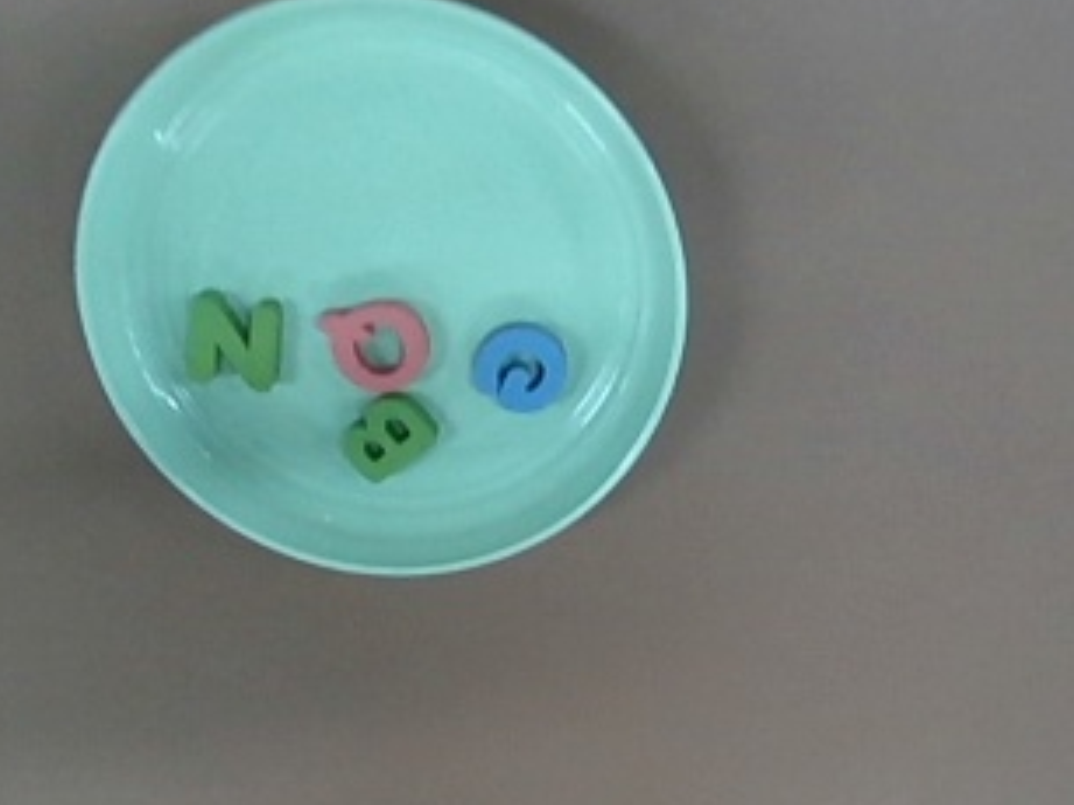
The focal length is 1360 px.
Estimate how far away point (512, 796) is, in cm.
55.1
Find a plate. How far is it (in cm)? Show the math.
Pixel: (348, 148)
Edge pixels: (78, 281), (683, 281)
Span in the image = 683 − 78 = 605 px
Actual span ≈ 19.6 cm
Distance = focal length × actual span / span in the image = 1360 × 19.6 / 605 = 44.1 cm
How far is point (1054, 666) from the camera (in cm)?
52.7
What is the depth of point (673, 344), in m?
0.45
